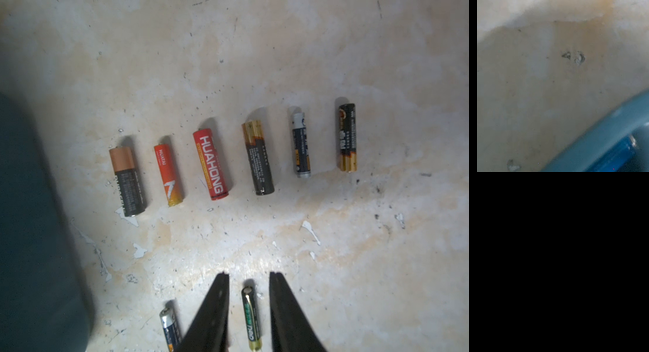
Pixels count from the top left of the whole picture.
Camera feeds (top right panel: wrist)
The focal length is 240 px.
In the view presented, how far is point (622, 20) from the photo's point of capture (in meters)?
0.113

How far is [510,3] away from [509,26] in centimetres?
1.1

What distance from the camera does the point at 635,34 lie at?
11.2 centimetres

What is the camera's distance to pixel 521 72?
0.122m

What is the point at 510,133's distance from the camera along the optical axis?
0.123m

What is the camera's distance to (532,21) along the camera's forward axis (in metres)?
0.121

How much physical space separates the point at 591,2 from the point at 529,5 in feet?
0.098

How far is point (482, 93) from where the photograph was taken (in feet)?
0.411

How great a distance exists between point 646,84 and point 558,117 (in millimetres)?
44

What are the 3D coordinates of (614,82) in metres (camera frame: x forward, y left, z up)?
(0.114, -0.025, 0.002)

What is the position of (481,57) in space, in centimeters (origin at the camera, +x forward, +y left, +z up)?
(12.5, 3.6, 1.4)

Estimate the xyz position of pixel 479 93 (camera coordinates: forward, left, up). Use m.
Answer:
(0.126, 0.036, -0.002)

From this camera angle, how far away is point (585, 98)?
117mm

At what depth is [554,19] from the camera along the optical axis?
119 millimetres

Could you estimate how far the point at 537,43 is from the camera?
12.0cm
